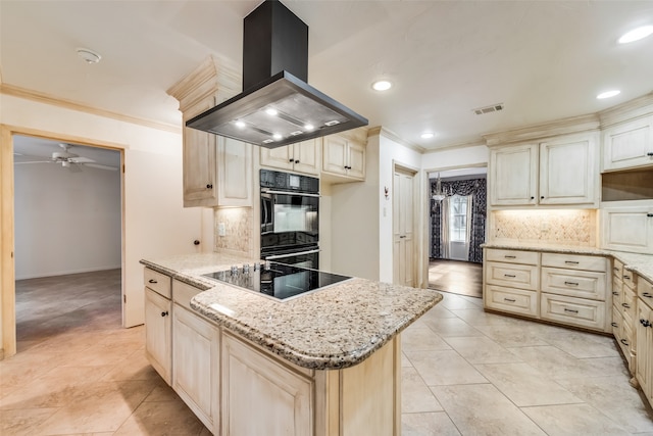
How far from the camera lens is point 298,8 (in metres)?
1.41

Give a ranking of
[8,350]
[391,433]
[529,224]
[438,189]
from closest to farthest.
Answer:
[391,433] → [8,350] → [529,224] → [438,189]

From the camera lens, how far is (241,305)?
3.66ft

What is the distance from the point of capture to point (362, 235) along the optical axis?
3.57 metres

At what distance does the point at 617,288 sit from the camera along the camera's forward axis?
2.60 meters

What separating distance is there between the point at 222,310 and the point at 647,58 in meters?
3.30

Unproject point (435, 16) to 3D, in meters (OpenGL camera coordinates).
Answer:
(0.63, 1.16, -1.50)

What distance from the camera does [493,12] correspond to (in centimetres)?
147

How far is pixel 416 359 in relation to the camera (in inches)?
94.9

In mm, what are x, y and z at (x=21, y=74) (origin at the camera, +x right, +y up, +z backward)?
(-2478, 1170, -2125)

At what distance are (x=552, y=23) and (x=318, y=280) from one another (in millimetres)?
2068

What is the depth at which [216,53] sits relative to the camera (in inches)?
73.1

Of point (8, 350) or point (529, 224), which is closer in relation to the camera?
point (8, 350)

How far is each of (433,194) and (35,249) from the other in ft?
31.4

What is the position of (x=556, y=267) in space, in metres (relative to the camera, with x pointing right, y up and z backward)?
(2.68, -0.57, -3.04)

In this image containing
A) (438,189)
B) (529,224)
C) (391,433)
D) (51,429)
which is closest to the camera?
(391,433)

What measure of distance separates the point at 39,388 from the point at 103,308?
76.0 inches

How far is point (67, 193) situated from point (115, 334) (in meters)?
4.94

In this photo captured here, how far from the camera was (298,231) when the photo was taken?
269 cm

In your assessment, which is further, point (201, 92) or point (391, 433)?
point (201, 92)

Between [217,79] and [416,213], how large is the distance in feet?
11.7

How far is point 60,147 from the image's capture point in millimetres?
4512
